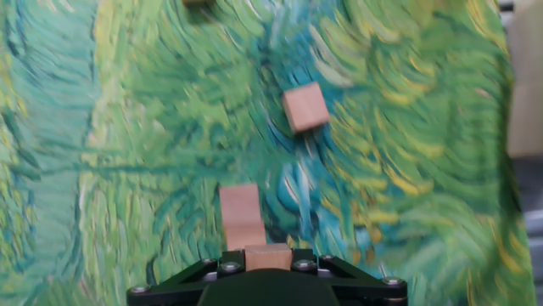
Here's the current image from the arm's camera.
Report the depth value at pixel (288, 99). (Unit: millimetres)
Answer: Pixel (288, 99) sits 308 mm from the camera.
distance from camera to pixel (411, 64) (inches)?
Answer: Pixel (411, 64) has a depth from the camera of 13.4 in.
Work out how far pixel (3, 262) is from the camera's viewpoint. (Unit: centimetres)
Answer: Measured from the camera, pixel (3, 262) is 31.7 cm away.
